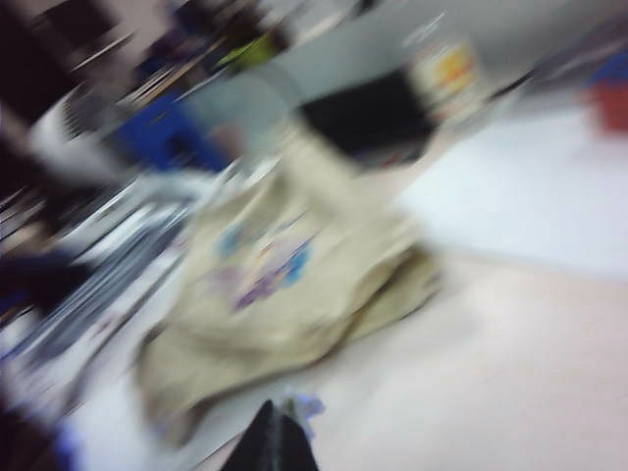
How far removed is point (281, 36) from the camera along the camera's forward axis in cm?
111.1

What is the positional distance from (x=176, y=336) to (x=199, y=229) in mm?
192

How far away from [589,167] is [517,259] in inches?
4.68

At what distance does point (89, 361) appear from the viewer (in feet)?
2.044

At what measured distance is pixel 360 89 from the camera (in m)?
0.668

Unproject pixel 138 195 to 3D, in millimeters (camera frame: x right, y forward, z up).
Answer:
(-332, 822, 70)

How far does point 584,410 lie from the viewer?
0.830ft

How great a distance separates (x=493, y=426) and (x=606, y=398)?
65 millimetres

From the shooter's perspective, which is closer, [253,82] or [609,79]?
[609,79]

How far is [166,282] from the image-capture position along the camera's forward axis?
0.653m

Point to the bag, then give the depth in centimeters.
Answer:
(295, 266), 46.8 centimeters

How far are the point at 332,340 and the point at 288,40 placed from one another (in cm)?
94.5

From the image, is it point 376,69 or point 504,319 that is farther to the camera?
point 376,69

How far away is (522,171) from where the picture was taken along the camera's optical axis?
445 millimetres

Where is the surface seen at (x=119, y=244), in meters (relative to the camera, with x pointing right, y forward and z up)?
(-0.321, 0.718, -0.017)

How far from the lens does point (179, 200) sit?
87.0 cm

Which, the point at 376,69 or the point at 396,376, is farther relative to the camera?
the point at 376,69

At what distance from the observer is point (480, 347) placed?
0.320m
